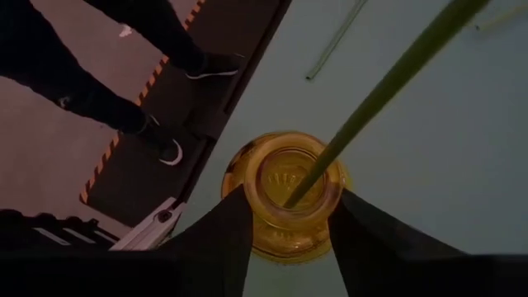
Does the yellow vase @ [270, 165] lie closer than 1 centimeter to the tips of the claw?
no
